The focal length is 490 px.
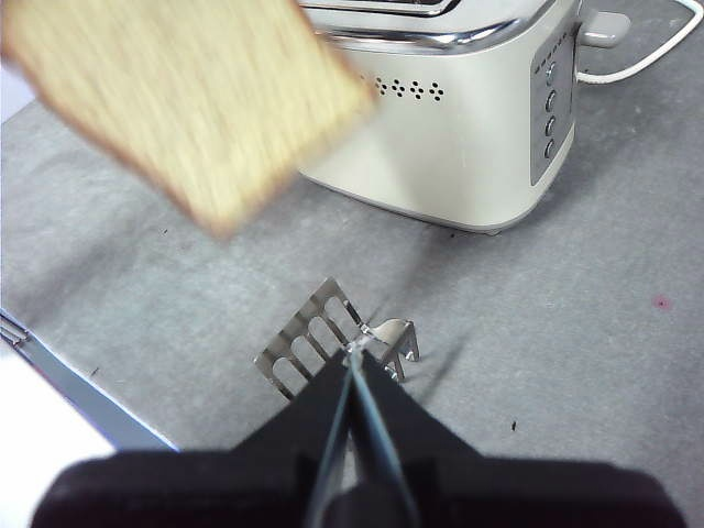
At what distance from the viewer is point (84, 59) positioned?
0.201m

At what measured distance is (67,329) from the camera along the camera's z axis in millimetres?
473

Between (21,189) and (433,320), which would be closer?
(433,320)

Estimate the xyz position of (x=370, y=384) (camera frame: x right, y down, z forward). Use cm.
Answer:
(0.2, 2.6, 10.6)

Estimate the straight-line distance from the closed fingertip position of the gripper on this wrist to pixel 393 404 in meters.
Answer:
0.037

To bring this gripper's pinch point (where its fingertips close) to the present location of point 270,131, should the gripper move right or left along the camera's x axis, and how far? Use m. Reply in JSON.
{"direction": "left", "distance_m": 0.038}

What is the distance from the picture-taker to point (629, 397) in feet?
1.011

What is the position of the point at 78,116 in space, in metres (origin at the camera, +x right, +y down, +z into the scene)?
(-0.115, -0.060, 0.203)

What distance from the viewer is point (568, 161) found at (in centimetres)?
43.4

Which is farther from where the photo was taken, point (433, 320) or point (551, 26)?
point (433, 320)

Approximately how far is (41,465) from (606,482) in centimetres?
45.7

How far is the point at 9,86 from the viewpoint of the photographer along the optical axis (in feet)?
2.536

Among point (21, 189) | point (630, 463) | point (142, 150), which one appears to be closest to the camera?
point (142, 150)

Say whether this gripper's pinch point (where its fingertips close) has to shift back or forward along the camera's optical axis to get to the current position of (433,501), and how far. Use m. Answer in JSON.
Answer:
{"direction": "back", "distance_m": 0.075}

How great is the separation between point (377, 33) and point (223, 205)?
156 millimetres

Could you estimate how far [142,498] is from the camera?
5.2cm

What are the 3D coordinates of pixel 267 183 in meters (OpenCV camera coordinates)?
(-0.039, -0.034, 0.209)

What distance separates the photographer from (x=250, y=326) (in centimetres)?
41.8

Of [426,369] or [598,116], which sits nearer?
[426,369]

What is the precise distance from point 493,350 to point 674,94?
0.303m

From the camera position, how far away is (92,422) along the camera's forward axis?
402 mm

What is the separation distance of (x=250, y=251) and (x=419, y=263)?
165mm

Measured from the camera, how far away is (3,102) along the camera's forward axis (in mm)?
776

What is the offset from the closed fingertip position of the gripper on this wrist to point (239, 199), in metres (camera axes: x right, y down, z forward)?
(-0.051, -0.052, 0.074)

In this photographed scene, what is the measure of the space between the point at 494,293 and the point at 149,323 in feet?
0.994

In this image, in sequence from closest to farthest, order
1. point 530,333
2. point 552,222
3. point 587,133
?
point 530,333 → point 552,222 → point 587,133

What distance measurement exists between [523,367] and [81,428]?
0.347m
